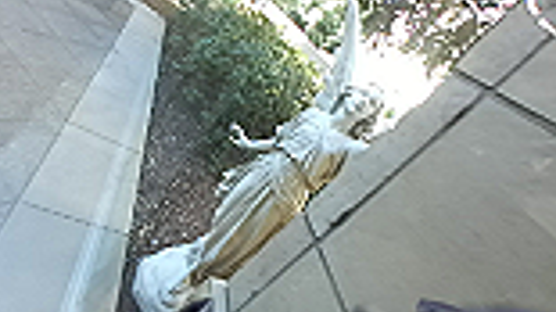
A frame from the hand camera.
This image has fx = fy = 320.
Behind pixel 525,181, at a greater camera distance, sits pixel 396,227, by nine centimetres.
From where the picture was taken, pixel 529,145 is about forty-four centimetres away.
The segment joining pixel 130,184 and pixel 145,120 has a length of seventy centimetres.
The distance from pixel 529,145 to pixel 396,227 is twenty-one centimetres.
